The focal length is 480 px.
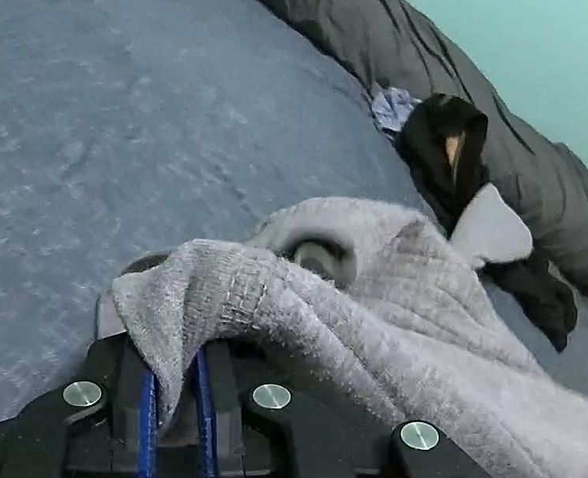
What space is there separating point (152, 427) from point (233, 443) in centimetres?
1.6

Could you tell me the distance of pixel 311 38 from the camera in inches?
34.72

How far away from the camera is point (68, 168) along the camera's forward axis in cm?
28.7

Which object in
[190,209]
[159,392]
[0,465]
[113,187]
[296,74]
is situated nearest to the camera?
[0,465]

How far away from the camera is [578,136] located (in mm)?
1252

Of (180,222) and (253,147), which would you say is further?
(253,147)

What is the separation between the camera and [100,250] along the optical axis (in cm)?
26.8

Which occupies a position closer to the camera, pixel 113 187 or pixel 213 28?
pixel 113 187

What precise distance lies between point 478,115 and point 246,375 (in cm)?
86.9

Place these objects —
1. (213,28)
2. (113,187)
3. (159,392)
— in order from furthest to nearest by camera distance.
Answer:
(213,28) > (113,187) > (159,392)

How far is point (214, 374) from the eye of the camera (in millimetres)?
92

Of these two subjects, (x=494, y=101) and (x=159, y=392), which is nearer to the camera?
(x=159, y=392)

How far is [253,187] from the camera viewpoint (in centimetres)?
43.5

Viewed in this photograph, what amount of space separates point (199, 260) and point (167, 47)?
46.9 centimetres

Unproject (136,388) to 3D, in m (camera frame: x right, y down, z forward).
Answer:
(-0.027, 0.028, 0.082)

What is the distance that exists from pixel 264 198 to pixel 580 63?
3.913 feet

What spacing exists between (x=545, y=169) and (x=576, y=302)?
34.5 cm

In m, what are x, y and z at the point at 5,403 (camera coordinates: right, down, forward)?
(-0.120, 0.077, 0.177)

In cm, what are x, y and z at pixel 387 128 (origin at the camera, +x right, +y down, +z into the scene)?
(17.1, -18.9, 83.9)

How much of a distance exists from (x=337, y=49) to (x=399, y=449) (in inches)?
35.71

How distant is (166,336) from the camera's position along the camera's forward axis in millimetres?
96

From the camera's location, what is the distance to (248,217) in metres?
0.399

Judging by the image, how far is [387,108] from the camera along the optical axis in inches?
34.03
